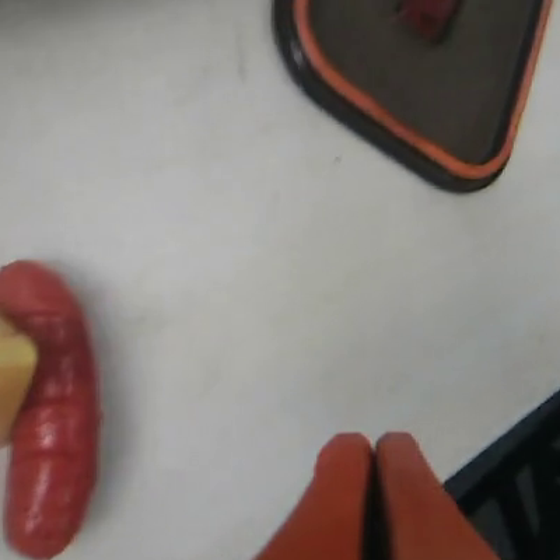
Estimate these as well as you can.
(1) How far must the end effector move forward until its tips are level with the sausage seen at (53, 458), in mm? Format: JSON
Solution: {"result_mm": 89}
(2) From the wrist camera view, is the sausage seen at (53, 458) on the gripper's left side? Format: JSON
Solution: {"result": true}
